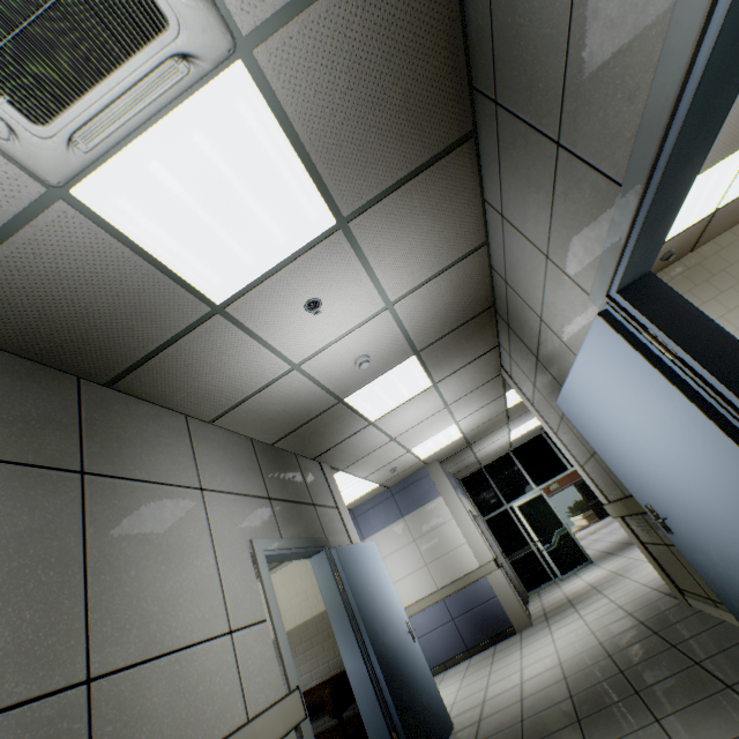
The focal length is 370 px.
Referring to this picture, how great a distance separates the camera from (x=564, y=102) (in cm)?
153

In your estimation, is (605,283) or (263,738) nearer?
(605,283)

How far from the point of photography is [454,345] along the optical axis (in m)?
4.34

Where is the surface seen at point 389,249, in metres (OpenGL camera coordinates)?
(0.15, 0.88, -2.73)

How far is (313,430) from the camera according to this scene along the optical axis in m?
4.46

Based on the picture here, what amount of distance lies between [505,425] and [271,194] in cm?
764

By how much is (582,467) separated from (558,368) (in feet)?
6.41

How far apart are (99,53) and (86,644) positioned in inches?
94.8

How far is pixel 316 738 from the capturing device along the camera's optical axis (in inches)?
159

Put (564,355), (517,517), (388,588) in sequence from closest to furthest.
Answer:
(564,355) < (388,588) < (517,517)

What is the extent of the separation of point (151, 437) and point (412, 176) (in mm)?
2579

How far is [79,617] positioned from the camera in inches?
66.6

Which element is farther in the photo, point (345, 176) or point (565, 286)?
point (565, 286)

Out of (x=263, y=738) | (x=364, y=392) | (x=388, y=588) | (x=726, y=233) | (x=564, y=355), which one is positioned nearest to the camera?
(x=263, y=738)

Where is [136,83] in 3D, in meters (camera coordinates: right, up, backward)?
(-0.90, 1.10, -1.42)

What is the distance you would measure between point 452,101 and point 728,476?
2.39 metres

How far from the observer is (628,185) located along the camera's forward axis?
1.44 m

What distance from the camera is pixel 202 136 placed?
1.69m

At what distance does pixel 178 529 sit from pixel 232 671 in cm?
91

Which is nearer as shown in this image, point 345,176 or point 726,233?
point 345,176

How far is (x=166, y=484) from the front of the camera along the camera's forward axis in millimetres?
2598

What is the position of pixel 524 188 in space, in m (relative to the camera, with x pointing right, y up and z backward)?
(0.92, 1.07, -2.18)

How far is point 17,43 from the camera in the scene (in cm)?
123
